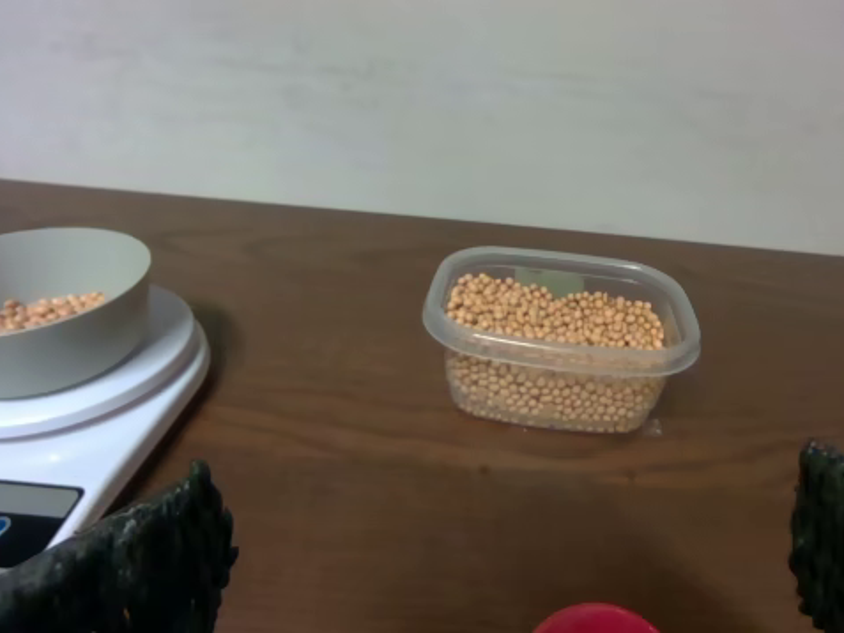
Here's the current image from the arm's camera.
**In the direction the gripper is pointing, how far off is the bowl seen at (46,262) in m?**
0.248 m

**How far should I advance the hand so its fingertips are level with the scale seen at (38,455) in m?**
0.148 m

**To center the gripper on the scale, go left or right?**
Left

**how far sideways is the bowl seen at (46,262) from the tool tip
Measure in m.**
0.270 m to the left

